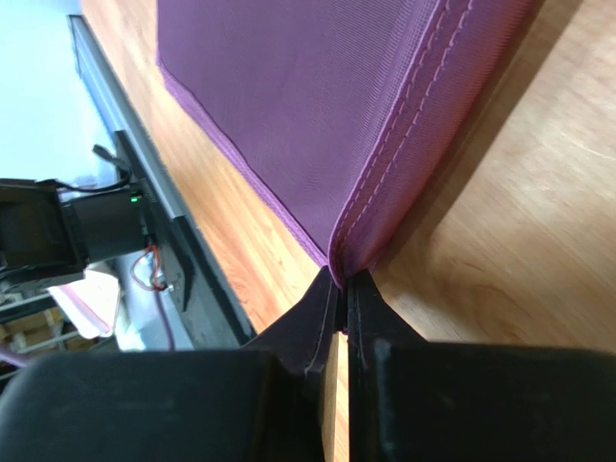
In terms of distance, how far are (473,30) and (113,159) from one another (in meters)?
0.444

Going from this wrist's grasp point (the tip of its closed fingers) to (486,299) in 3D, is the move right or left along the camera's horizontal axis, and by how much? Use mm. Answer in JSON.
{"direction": "right", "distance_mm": 38}

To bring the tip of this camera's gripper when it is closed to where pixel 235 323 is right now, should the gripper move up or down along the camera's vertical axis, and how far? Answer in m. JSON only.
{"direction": "down", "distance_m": 0.053}

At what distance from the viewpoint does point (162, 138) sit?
1.138ft

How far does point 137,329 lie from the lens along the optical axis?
81.7cm

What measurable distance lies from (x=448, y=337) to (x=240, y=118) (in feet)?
0.473

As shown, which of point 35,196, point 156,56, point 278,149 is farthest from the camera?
point 35,196

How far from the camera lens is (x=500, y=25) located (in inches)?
3.38

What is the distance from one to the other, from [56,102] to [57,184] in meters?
0.294

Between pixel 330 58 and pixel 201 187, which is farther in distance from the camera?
pixel 201 187

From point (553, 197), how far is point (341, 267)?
0.222 ft

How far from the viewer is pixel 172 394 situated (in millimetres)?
33

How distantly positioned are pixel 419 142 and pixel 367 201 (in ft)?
0.084

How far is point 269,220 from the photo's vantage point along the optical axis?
0.712 feet

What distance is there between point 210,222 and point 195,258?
66 mm

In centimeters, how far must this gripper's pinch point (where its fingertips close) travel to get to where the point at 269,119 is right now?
8.1

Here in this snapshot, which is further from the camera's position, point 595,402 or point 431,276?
point 431,276

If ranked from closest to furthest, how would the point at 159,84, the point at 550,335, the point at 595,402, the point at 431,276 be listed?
1. the point at 595,402
2. the point at 550,335
3. the point at 431,276
4. the point at 159,84

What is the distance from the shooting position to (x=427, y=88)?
10.1 cm

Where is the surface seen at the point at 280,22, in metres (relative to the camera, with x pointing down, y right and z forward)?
(-0.081, -0.010, 0.162)

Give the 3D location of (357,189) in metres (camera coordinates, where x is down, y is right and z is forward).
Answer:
(-0.013, 0.015, 0.127)

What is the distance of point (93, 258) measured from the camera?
0.393 m

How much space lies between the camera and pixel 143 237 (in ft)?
1.349

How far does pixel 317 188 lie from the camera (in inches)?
6.59

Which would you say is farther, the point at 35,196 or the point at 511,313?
the point at 35,196

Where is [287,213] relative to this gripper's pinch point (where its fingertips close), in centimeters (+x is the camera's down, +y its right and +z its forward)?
(-2.4, -2.1, 4.1)

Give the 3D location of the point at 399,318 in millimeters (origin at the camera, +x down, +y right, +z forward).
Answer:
(20, 22, 95)
